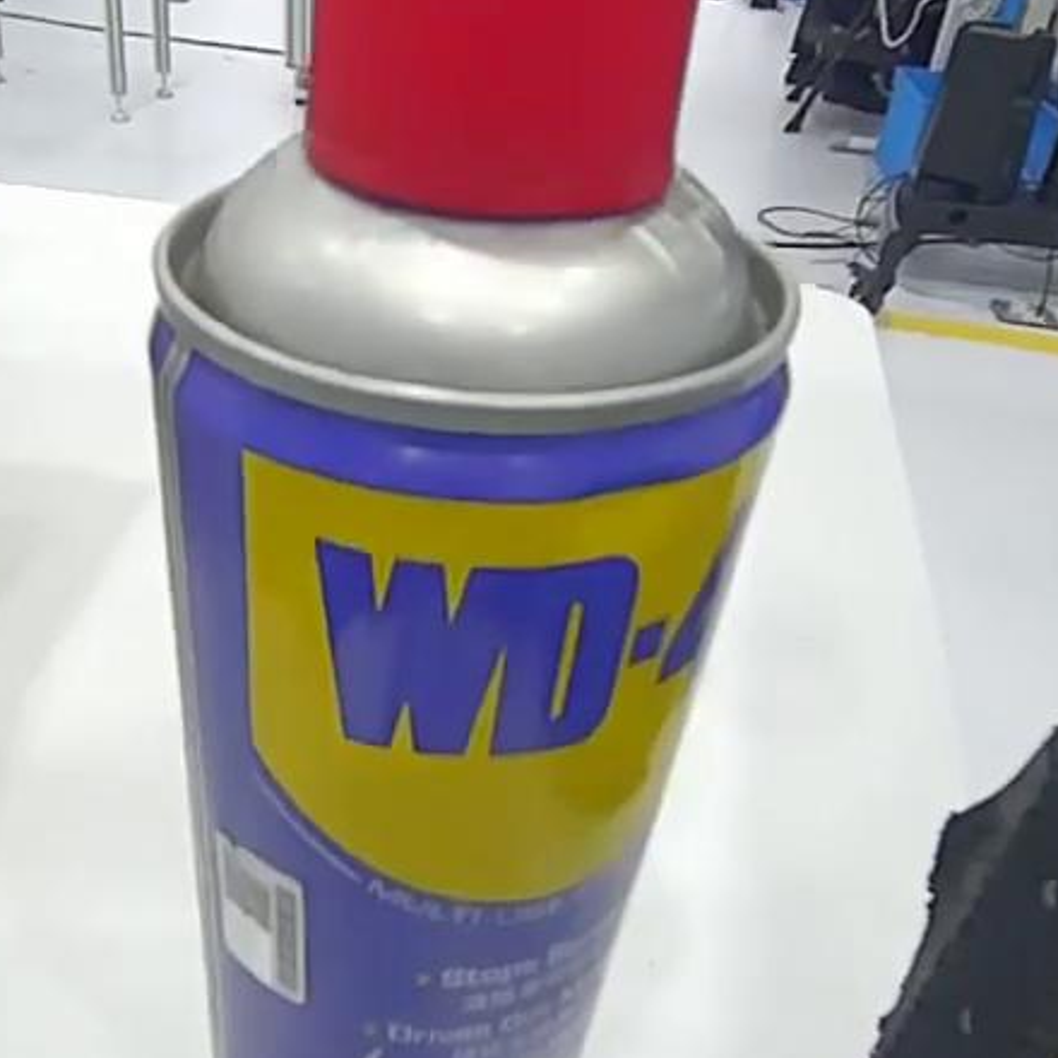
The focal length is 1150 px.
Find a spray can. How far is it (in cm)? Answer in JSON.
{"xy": [467, 361], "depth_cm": 9.4}
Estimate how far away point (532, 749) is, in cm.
11.7
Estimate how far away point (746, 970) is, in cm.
23.4
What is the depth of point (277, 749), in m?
0.123
